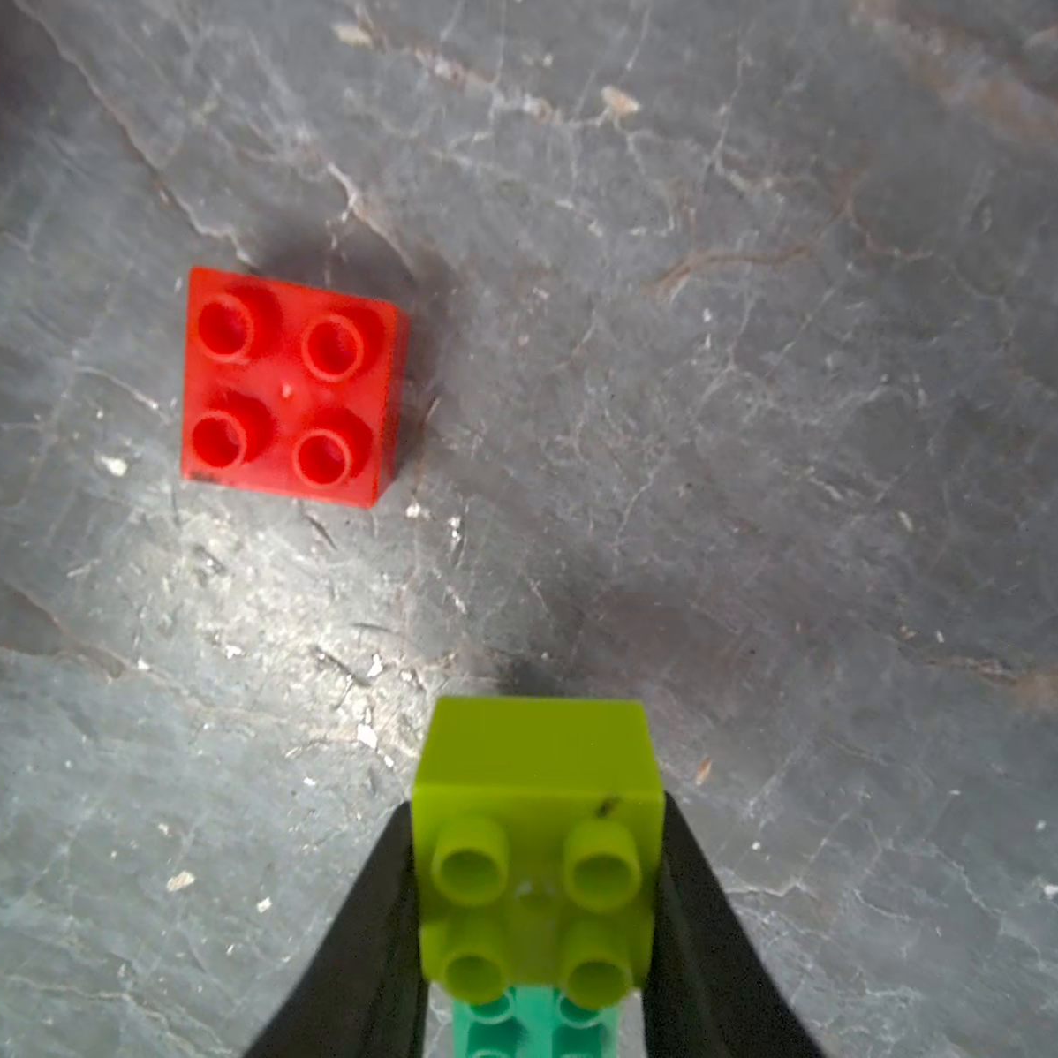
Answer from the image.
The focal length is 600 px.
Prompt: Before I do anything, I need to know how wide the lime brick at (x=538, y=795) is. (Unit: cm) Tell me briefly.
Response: 3.2 cm, roughly.

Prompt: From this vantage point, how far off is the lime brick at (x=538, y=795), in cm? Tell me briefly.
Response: About 7.6 cm.

